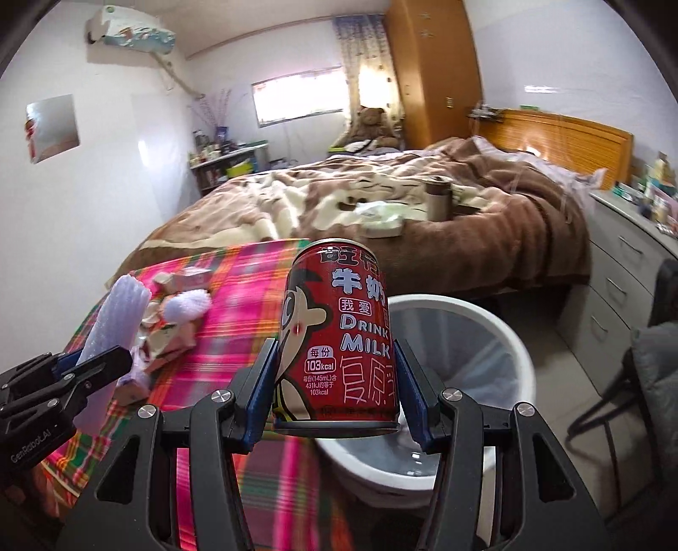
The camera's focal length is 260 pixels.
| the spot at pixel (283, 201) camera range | 89.3 centimeters |
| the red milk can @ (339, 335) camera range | 9.0 centimeters |
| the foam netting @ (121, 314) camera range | 12.1 centimeters |
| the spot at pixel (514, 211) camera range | 60.1 centimeters |
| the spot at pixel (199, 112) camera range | 212.8 centimeters |
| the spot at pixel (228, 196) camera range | 123.0 centimeters |
